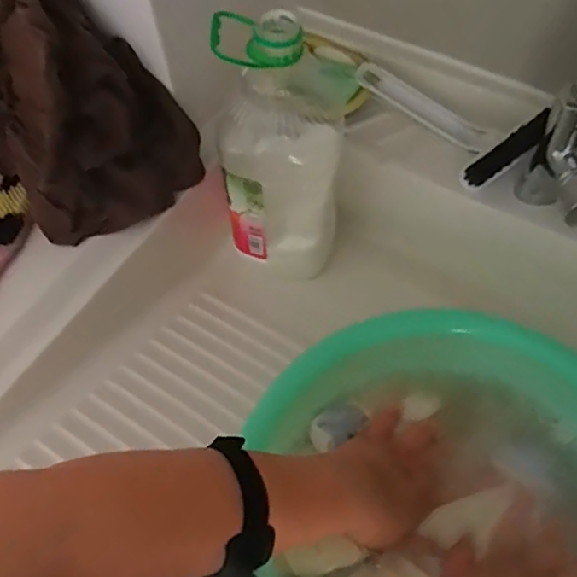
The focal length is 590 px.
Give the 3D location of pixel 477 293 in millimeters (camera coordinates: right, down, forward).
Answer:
(209, 5, 650)

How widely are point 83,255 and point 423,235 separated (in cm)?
36.4

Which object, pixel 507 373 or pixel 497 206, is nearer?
pixel 507 373

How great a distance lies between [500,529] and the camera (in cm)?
49.5

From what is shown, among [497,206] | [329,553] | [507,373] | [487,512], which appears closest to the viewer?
[329,553]

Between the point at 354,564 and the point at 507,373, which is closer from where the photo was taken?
the point at 354,564

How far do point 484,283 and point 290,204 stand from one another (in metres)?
0.23

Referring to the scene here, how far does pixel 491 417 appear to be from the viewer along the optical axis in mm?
545

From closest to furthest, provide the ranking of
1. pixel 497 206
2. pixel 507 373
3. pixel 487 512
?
pixel 487 512, pixel 507 373, pixel 497 206

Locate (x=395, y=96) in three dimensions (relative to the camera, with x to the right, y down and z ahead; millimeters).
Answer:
(119, -214, 660)

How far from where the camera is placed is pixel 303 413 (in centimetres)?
52.2

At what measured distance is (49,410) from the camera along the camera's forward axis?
0.54 meters

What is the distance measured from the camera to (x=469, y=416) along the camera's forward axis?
1.796ft

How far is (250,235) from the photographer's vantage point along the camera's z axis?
628mm

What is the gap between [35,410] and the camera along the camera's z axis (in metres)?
0.54

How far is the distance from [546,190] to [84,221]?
1.496 feet

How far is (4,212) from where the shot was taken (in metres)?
0.58

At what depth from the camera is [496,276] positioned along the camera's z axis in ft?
2.09

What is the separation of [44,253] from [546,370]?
49.5 centimetres

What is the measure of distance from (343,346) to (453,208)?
219 mm

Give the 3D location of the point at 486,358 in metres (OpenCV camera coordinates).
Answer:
(0.190, 0.067, 0.562)

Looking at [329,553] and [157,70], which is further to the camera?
[157,70]

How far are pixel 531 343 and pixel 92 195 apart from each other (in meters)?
0.44
